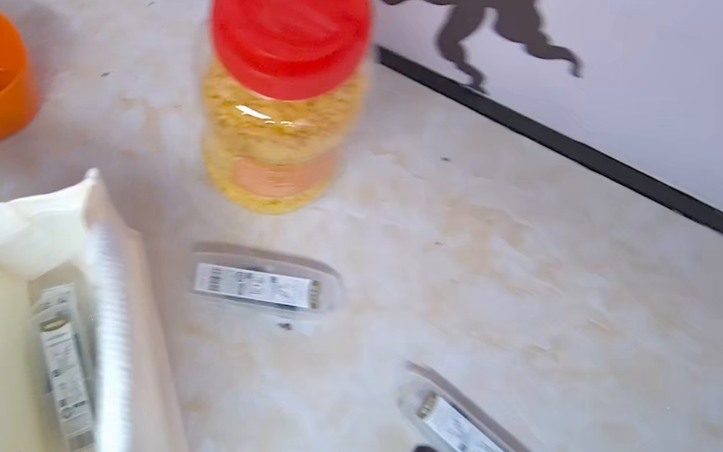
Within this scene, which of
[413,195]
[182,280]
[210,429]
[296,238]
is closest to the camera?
[210,429]

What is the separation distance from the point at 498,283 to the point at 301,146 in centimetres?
24.8

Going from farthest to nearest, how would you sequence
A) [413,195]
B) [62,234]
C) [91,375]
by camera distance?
[413,195] → [91,375] → [62,234]

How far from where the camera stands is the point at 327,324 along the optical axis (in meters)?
0.461

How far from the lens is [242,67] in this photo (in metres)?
0.308

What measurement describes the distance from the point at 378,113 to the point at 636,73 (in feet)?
0.740

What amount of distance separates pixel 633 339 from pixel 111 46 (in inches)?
23.29

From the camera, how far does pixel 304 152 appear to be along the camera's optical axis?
0.374 m

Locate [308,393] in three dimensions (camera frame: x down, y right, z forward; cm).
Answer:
(13.6, -5.0, 43.7)

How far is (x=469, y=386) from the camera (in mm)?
478

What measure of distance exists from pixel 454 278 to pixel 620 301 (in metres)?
0.152

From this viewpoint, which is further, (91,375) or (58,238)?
(91,375)

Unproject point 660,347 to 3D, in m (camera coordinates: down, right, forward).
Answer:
(0.101, 0.254, 0.539)

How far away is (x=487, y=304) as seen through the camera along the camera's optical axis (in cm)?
50.9

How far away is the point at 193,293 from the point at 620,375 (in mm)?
386

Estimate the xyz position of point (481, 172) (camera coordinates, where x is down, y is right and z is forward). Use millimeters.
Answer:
(-53, 113, 557)

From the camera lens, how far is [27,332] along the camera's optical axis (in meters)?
0.346

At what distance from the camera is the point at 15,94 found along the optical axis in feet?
1.259

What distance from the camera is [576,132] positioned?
60.2 centimetres

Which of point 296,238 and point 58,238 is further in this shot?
point 296,238

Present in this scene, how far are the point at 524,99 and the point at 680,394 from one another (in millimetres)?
289

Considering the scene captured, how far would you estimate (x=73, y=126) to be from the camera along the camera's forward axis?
460mm

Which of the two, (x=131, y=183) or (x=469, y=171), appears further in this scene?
(x=469, y=171)
